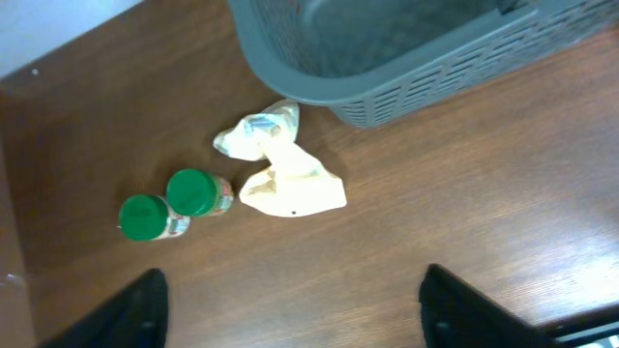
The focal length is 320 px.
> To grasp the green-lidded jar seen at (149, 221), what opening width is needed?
6.2 centimetres
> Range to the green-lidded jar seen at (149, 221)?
44.6 centimetres
